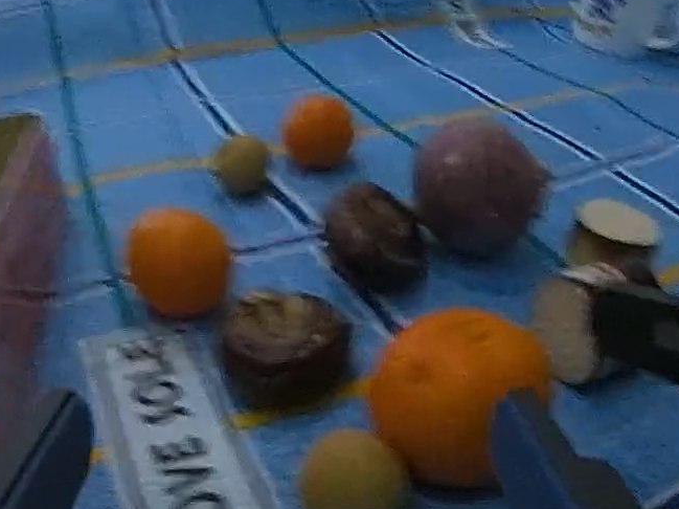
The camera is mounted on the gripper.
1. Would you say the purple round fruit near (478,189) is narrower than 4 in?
yes
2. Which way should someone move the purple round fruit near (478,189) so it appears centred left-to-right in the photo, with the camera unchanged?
left
